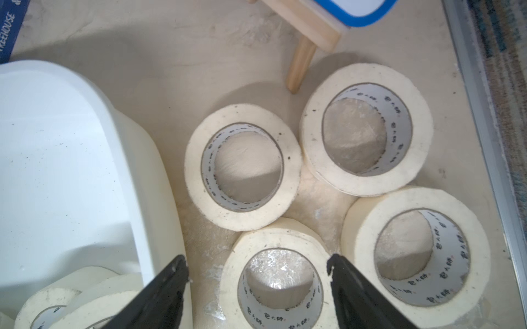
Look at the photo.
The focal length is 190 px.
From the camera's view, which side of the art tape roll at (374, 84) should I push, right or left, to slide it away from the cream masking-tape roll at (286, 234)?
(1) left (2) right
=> (1) left
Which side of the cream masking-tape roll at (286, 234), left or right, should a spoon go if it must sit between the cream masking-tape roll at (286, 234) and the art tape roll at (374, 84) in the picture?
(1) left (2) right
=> (2) right
